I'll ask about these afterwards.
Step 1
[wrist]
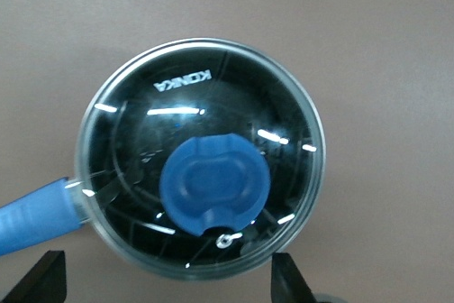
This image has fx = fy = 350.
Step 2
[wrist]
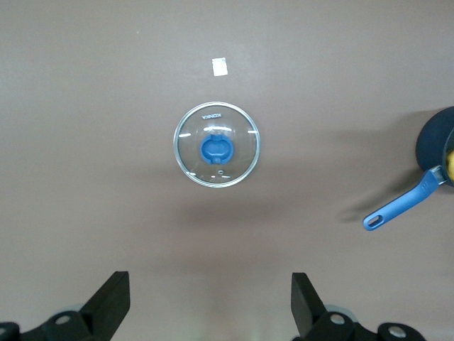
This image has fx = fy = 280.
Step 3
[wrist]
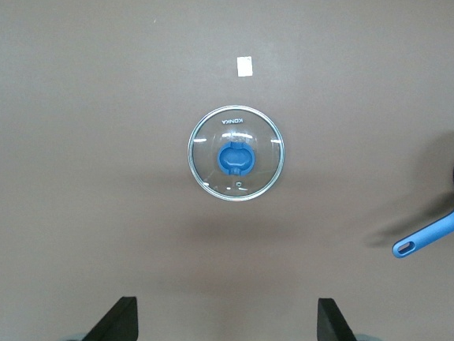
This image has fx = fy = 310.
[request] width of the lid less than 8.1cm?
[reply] No.
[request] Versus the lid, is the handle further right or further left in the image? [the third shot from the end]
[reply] Left.
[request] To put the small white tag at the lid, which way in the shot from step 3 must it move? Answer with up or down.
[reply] Down.
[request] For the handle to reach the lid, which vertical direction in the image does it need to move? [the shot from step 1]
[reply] Up.
